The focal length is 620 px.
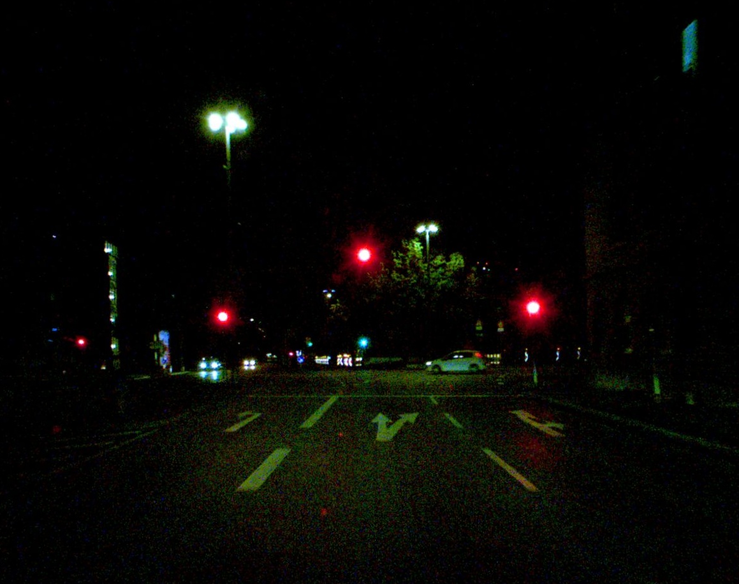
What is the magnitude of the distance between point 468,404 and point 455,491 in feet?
38.1

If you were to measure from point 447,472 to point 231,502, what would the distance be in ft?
9.55

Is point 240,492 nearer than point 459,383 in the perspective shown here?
Yes

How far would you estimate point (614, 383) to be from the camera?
65.3 feet

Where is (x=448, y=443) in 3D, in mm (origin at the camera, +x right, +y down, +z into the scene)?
(1361, 2555, 10474)

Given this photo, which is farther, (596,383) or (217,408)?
(596,383)

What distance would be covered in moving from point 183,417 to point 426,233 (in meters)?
43.8

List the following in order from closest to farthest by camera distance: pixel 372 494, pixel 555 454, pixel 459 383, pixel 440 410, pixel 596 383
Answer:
pixel 372 494 < pixel 555 454 < pixel 440 410 < pixel 596 383 < pixel 459 383

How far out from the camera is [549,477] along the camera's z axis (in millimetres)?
7524

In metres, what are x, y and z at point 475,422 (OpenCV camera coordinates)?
(2.35, 2.85, 13.59)

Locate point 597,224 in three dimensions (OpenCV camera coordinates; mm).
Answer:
(7585, -2156, 21260)

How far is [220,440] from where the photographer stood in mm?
11061

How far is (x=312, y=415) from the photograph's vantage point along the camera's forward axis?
608 inches

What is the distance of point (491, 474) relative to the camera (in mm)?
7713

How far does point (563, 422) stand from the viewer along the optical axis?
1324 cm

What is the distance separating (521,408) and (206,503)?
38.8ft

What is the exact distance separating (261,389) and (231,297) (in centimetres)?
519

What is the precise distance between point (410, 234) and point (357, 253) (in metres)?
30.8

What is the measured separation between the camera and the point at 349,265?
2877cm

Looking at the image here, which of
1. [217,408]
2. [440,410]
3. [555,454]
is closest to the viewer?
[555,454]

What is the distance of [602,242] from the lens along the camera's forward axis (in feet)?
68.4

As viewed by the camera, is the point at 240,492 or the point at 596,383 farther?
the point at 596,383

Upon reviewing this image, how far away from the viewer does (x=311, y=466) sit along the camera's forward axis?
852cm
